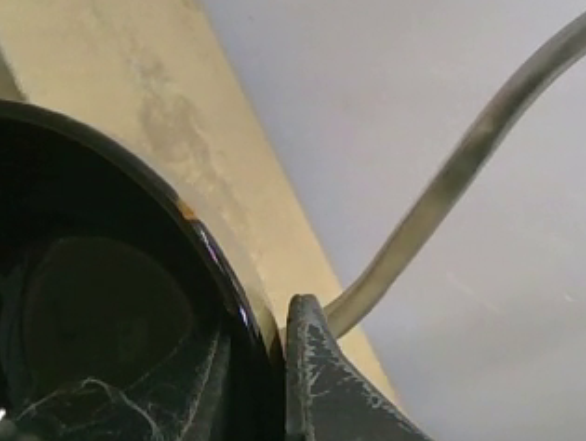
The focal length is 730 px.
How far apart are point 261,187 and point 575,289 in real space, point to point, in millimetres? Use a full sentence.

As the crow flies, point 261,187 to point 575,289 is 284 millimeters.

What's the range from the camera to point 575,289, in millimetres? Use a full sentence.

Relative to the camera, point 575,289 sits at a depth of 617 millimeters.

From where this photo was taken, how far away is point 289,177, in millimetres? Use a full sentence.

Point 289,177 sits 669 millimeters from the camera.

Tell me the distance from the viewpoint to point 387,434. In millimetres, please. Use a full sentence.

Judging by eye, point 387,434 is 81 millimeters from the camera.

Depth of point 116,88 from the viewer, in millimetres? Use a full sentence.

In camera coordinates, point 116,88 has a depth of 448 millimeters.

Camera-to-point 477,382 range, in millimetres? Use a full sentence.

Seen from the camera, point 477,382 lies at a depth of 663 millimeters.

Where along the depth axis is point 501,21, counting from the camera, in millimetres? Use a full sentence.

The z-distance from the camera to point 501,21 is 585 millimeters.

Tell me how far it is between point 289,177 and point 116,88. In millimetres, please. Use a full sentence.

In the real scene, point 289,177 and point 116,88 are separated by 249 millimeters, point to point.

